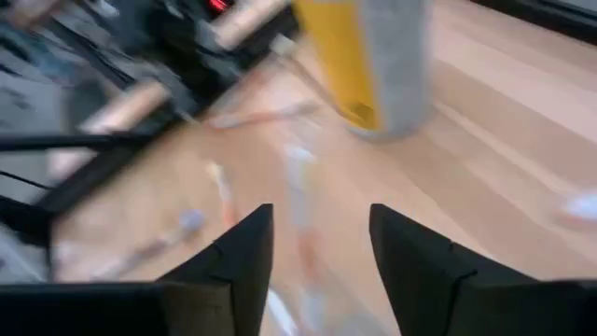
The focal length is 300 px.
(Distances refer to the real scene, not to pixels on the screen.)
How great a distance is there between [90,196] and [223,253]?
0.543m

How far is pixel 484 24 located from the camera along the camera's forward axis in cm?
37.4

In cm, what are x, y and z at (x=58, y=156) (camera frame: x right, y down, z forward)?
(-46.9, -1.8, 58.9)

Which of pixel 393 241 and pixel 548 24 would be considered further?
pixel 548 24

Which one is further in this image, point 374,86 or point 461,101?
point 461,101

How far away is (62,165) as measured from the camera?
55.6 centimetres

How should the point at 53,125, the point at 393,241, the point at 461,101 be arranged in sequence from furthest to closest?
the point at 53,125, the point at 461,101, the point at 393,241

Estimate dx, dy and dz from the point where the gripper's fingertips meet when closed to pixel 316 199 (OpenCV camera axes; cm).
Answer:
(1.2, 2.0, 23.6)

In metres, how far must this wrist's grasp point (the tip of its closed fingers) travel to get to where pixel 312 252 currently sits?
0.221

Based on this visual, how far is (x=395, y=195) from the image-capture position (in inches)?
12.39

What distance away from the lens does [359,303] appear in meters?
0.278

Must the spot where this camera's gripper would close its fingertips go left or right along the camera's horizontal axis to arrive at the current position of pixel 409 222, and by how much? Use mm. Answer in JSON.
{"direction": "right", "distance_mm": 22}

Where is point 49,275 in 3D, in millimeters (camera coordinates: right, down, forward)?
(-368, 164, 446)

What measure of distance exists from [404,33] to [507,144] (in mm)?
161

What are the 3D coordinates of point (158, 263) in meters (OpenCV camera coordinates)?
(-0.177, 0.125, 0.384)

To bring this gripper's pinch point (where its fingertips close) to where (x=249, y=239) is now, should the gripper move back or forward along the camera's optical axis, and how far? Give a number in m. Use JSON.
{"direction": "back", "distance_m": 0.033}

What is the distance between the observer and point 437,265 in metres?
0.065

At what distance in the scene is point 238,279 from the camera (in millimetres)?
61

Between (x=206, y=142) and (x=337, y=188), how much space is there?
0.735 feet

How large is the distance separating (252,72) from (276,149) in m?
0.165

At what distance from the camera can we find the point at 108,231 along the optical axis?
0.445 metres

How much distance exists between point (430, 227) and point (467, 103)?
15.0 cm

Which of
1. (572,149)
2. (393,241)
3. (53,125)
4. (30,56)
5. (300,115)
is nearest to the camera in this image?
(393,241)

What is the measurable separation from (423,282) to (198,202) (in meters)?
0.376

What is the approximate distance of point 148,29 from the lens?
15.19 inches

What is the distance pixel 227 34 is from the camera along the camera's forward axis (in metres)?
0.573

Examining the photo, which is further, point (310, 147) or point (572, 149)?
point (310, 147)
